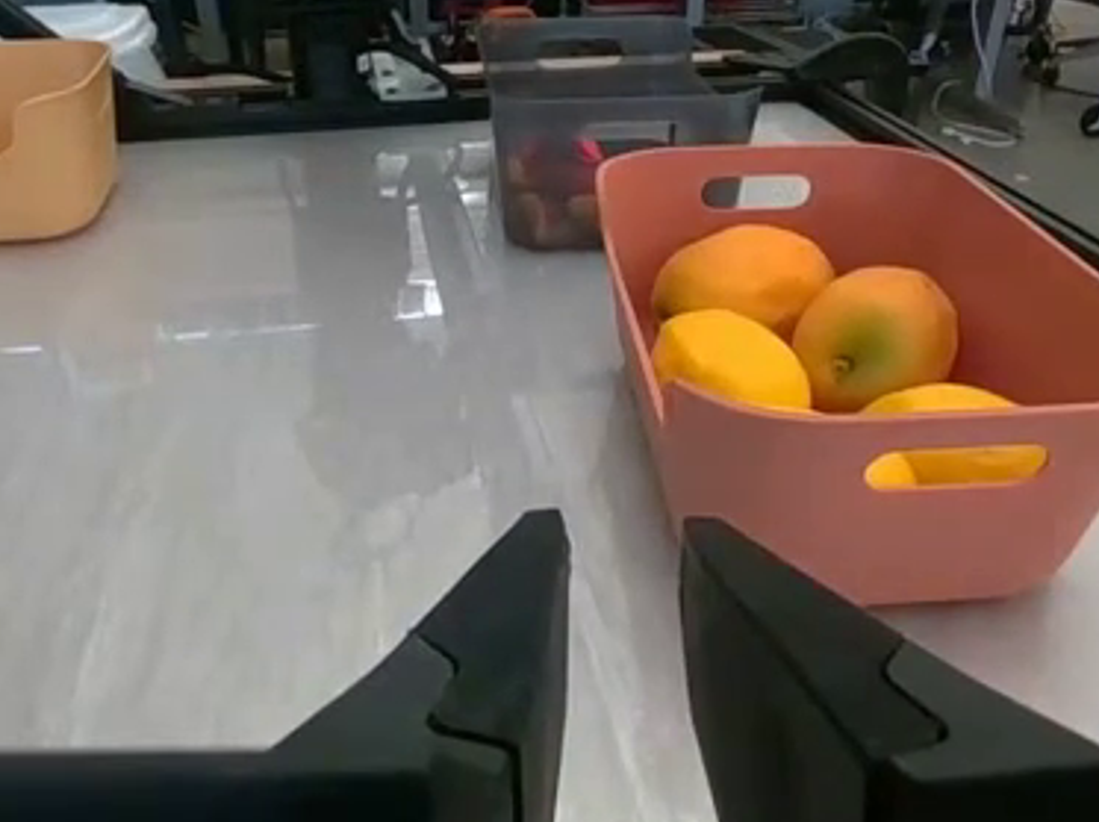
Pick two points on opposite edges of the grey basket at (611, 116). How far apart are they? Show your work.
Physical size ~ 13.1 cm
Edges: (493, 134), (749, 134)
Size in pixels = 749 - 493 = 256 px
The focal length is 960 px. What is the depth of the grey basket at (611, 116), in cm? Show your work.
Depth = focal length * physical size / size in pixels = 960 * 13.1 / 256 = 49.1 cm
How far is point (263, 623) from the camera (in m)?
0.28
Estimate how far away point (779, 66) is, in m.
0.76
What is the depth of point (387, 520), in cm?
32.1
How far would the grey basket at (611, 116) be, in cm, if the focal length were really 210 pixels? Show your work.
Depth = focal length * physical size / size in pixels = 210 * 13.1 / 256 = 10.7 cm
